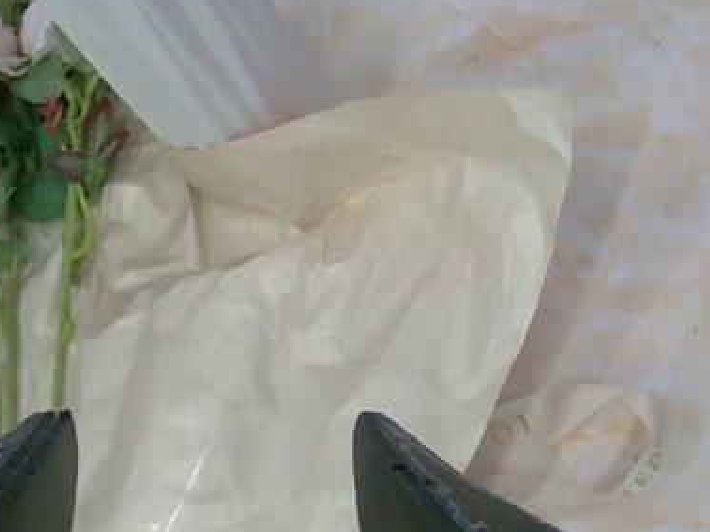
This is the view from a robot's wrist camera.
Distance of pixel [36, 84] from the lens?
48.5 cm
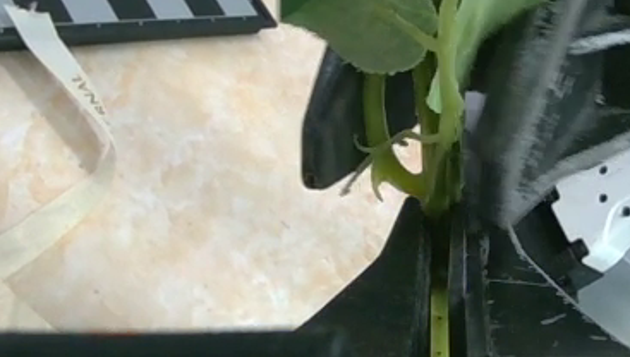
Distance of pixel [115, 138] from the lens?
56.3 cm
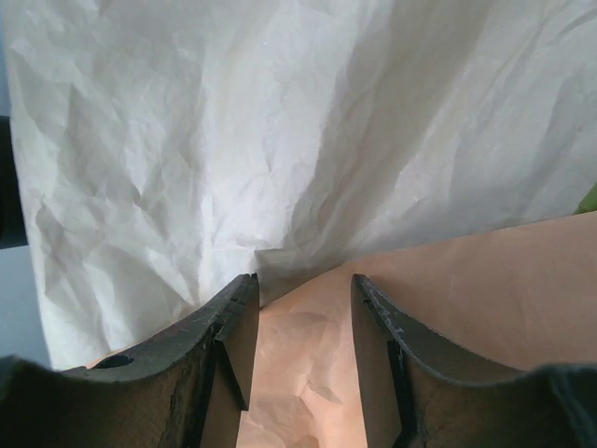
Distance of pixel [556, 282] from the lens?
10.8 cm
